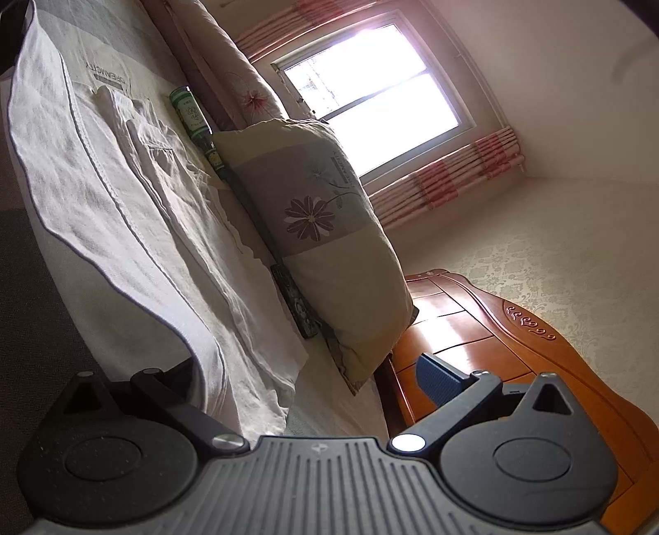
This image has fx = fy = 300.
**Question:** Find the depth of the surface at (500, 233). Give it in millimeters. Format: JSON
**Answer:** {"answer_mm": 1916}

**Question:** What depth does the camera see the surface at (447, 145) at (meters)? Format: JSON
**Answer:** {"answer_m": 2.472}

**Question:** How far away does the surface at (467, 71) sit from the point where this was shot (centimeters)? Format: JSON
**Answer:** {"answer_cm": 220.4}

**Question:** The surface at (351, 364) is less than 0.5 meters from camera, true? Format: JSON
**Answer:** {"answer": false}

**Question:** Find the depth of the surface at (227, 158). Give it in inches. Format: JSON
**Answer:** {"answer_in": 24.7}

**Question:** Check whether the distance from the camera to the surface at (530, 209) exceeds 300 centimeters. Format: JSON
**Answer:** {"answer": false}

